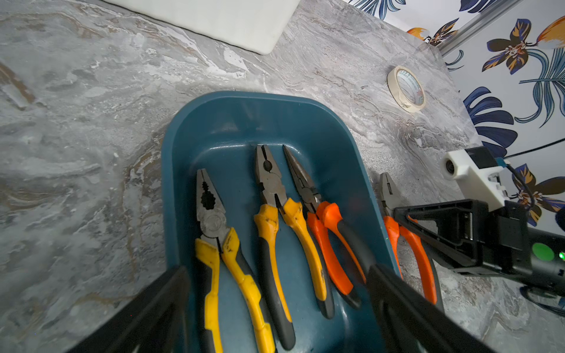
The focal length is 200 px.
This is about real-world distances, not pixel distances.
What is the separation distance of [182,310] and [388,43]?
57.1 cm

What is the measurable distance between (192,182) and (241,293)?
3.80 inches

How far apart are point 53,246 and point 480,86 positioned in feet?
2.88

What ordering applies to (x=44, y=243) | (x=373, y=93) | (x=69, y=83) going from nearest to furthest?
(x=44, y=243), (x=69, y=83), (x=373, y=93)

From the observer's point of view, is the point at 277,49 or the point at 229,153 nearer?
the point at 229,153

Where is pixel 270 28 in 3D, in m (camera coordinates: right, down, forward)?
(-0.008, -0.146, 0.225)

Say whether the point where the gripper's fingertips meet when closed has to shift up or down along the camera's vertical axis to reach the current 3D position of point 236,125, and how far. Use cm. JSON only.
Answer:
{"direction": "up", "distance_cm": 8.4}

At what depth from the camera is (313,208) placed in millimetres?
202

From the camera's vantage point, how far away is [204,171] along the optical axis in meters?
0.17

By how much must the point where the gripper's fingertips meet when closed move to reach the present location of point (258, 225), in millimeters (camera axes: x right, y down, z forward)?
(-18, -1, 81)

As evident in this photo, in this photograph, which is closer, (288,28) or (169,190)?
(169,190)

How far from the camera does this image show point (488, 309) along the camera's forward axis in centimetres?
30.0

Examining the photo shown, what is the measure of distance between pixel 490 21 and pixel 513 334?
2.265ft

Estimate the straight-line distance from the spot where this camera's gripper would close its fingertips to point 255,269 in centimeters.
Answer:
9.0

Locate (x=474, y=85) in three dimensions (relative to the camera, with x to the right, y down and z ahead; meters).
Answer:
(0.568, -0.217, 0.569)

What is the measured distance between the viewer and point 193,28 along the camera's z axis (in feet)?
0.71

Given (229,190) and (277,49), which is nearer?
(229,190)

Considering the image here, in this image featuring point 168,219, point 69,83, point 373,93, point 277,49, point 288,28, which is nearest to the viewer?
point 168,219

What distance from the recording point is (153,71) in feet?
0.64

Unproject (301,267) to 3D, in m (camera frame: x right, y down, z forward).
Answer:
(0.023, 0.094, 0.195)

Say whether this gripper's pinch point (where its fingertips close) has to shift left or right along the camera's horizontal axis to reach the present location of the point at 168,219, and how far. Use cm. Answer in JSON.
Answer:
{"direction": "left", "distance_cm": 5.8}

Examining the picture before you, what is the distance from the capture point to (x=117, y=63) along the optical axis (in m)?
0.18

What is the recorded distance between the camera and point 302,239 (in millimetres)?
189

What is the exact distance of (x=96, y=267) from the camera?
0.13m

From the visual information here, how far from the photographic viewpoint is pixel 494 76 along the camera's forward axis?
533 millimetres

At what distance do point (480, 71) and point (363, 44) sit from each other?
431mm

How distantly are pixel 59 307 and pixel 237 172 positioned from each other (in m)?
0.14
